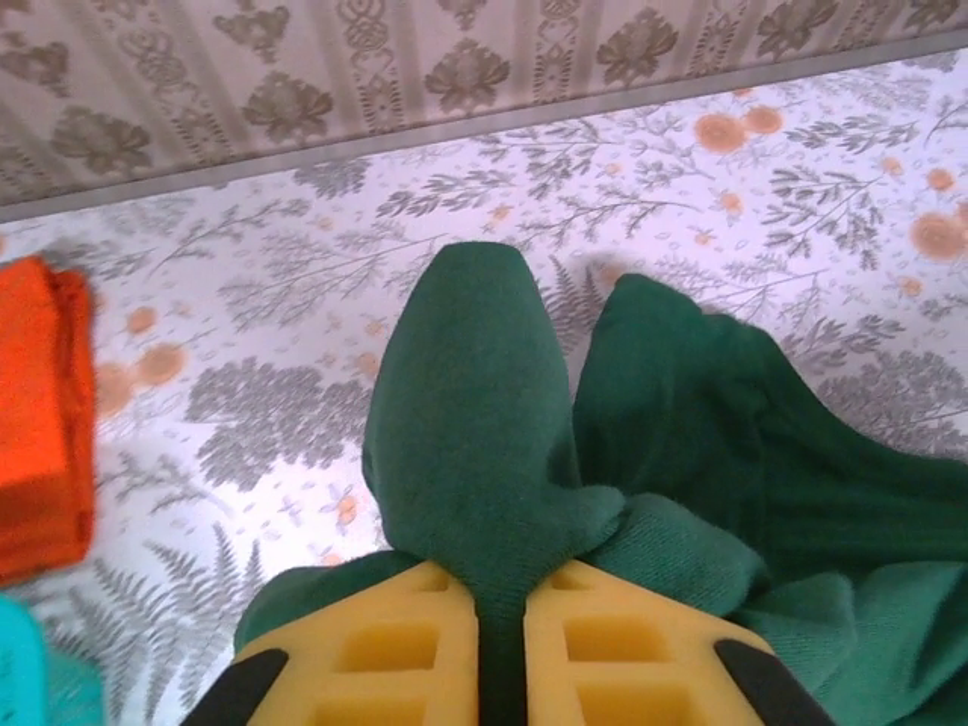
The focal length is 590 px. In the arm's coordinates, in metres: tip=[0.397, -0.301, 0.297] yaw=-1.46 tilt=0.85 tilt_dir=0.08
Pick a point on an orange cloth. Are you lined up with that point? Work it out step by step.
Orange cloth: at (46, 306)
Going straight down, the gripper lands at: (500, 579)
Offset right in the picture ≈ -0.285 m
Offset up in the picture ≈ 0.180 m
Picture right, in the arm's axes = (cos(yaw), sin(yaw)) = (cos(-1.46), sin(-1.46)) = (0.111, -0.994)
Picture up, in the arm's axes = (-sin(yaw), cos(yaw)) = (0.994, 0.111)
Move = offset right × picture right + offset up × picture up = -0.285 × (0.111, -0.994) + 0.180 × (0.994, 0.111) = (0.147, 0.303) m
Goal = tip + move = (0.397, -0.301) + (0.147, 0.303) = (0.544, 0.002) m
Length of the move = √(0.147² + 0.303²) = 0.337 m
Lined up (within 0.02 m)? 0.337 ≥ 0.02, so no
